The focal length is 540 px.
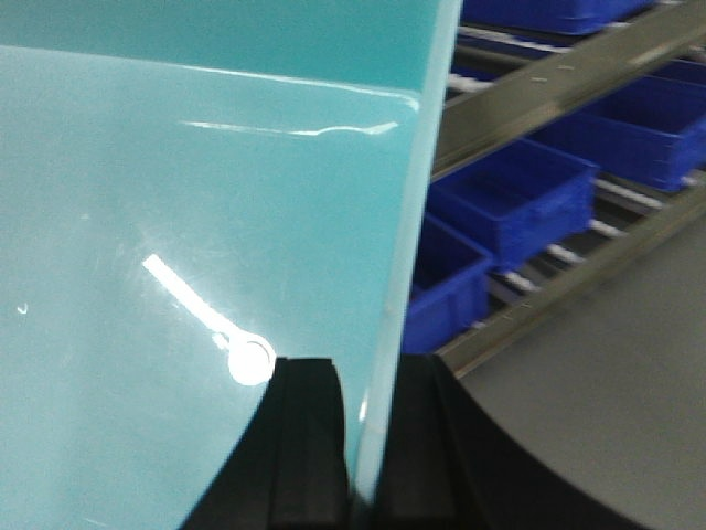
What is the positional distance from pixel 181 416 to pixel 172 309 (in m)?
0.038

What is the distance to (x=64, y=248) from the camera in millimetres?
209

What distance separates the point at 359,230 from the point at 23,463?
0.146 metres

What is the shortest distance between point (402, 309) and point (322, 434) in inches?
1.76

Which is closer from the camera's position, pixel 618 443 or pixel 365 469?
pixel 365 469

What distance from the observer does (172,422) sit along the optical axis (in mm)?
192

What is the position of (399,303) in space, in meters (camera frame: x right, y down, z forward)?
(0.011, 0.013, 0.126)

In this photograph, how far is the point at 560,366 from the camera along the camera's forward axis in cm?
139.8

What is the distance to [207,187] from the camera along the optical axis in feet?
0.691

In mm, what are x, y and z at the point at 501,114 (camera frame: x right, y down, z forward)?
(192, -171, 705)

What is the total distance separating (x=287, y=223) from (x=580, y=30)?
0.690 meters

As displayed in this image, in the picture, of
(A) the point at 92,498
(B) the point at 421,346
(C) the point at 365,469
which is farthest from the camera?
(B) the point at 421,346

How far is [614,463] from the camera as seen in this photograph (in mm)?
1274

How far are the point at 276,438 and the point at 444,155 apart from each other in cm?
64.6

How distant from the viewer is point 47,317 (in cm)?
20.5

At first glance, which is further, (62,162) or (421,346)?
(421,346)

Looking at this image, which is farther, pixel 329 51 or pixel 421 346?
pixel 421 346

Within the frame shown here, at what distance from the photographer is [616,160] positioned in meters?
1.292

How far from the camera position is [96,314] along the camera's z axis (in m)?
0.203

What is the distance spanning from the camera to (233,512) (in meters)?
0.069

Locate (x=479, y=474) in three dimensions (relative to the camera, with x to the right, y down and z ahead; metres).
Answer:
(0.017, 0.030, 0.072)

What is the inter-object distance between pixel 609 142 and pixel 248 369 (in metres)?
1.274

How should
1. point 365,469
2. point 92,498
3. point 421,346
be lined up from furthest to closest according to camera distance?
1. point 421,346
2. point 92,498
3. point 365,469
